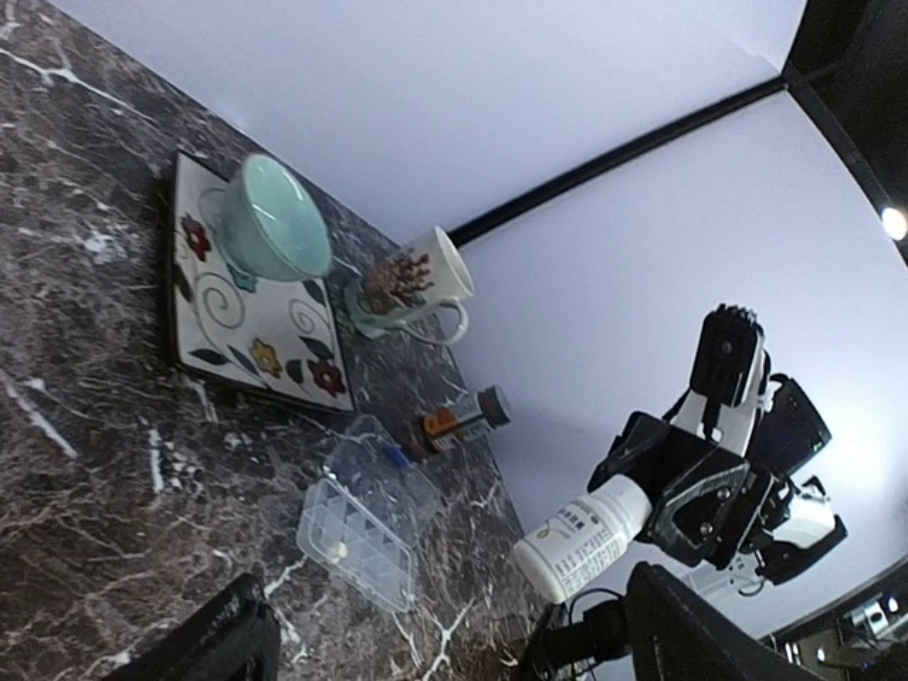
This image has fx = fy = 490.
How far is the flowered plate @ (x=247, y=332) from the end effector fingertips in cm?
31.5 centimetres

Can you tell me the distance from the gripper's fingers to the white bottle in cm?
11.0 centimetres

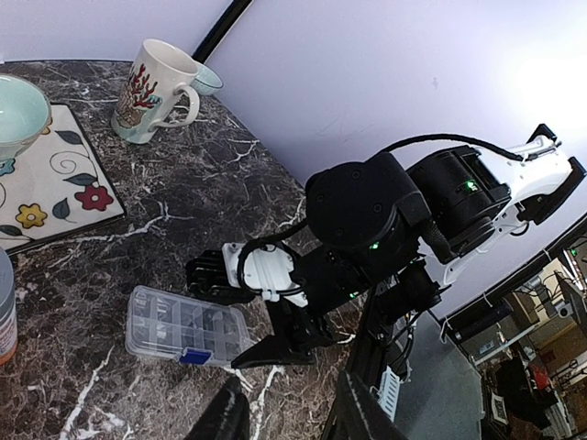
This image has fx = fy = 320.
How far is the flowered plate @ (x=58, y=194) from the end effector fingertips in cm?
32.1 centimetres

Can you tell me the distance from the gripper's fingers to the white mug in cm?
38.8 centimetres

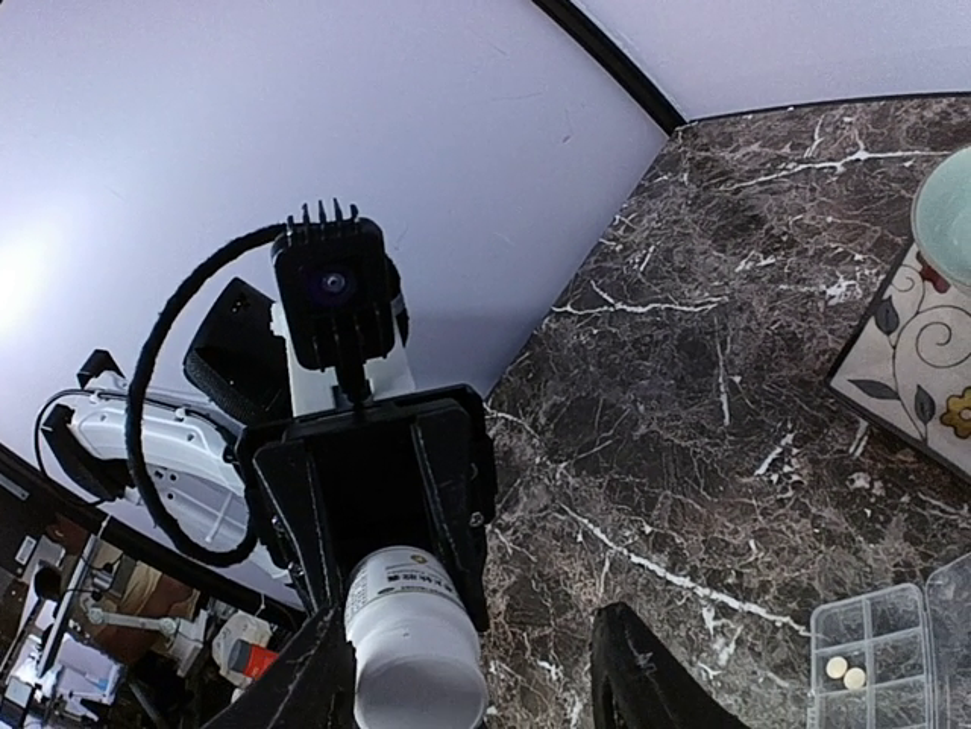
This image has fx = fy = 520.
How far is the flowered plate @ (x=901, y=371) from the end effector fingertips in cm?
31.9 centimetres

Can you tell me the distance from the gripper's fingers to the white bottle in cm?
1.4 centimetres

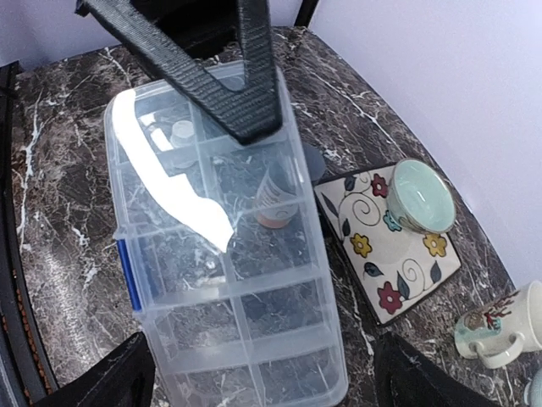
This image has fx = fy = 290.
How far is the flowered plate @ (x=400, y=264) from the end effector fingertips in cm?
33.4 centimetres

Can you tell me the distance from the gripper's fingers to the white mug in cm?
35.9 centimetres

